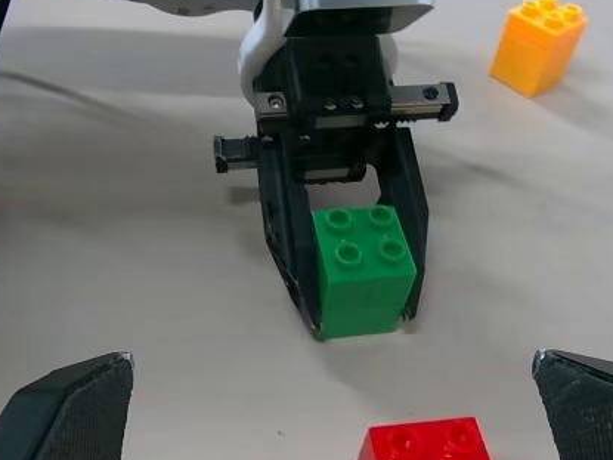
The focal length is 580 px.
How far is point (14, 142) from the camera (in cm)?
27.9
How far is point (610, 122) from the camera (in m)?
0.314
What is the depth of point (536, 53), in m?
0.303
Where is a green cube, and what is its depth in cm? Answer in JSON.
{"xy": [367, 265], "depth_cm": 19.5}
